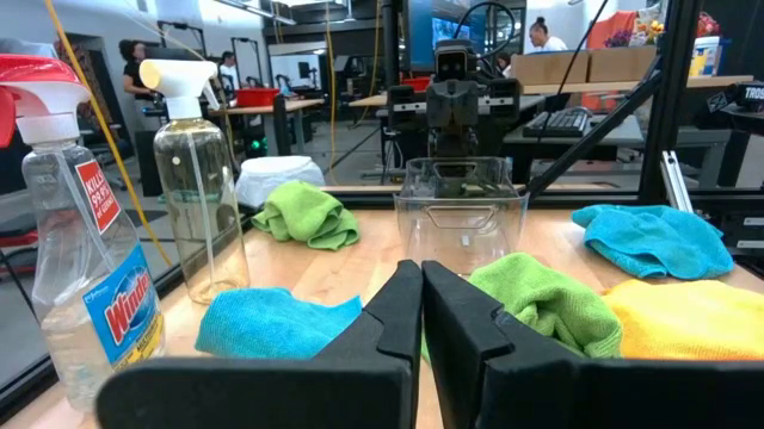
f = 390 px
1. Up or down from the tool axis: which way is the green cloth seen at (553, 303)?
down
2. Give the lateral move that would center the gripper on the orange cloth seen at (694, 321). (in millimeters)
252 mm to the right
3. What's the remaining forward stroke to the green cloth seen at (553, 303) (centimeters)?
15.6 cm
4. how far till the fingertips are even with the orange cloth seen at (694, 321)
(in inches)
7.1 in
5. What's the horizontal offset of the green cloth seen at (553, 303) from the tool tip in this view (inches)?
4.6 in to the right
